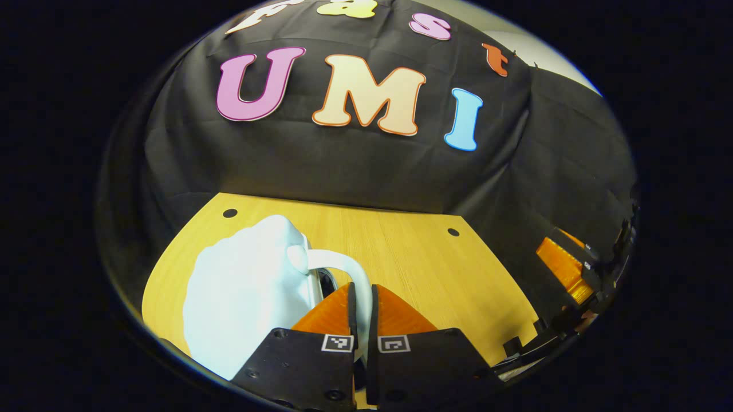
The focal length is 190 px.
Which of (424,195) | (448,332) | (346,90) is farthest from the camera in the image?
(424,195)

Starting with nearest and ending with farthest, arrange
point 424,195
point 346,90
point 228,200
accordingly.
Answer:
point 346,90 → point 228,200 → point 424,195

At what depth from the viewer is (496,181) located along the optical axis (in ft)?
2.27

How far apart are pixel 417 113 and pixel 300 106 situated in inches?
14.30

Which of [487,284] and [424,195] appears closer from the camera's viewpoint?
[487,284]

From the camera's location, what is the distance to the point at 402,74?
1.329 feet

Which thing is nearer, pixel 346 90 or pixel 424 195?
pixel 346 90

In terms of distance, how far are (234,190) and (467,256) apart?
0.90 m

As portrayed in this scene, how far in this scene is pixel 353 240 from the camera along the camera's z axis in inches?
21.02

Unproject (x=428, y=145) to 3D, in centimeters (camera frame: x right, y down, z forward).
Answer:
(21.5, -25.8, 58.0)

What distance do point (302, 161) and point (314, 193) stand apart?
0.14 meters

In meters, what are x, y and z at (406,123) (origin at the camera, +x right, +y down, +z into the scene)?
(0.128, -0.315, 0.522)

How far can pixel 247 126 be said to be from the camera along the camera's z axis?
1.384 feet

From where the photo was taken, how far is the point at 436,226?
0.70 m

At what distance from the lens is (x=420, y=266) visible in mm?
487

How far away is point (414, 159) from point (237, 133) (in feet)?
2.00

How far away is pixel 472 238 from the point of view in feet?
2.21

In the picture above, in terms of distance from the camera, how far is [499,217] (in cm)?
72.7

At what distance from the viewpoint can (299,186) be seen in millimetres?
603

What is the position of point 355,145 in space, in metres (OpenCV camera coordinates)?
(-0.034, -0.229, 0.543)

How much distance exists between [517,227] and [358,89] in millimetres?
922

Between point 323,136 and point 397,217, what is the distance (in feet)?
1.40

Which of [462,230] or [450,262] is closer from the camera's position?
[450,262]
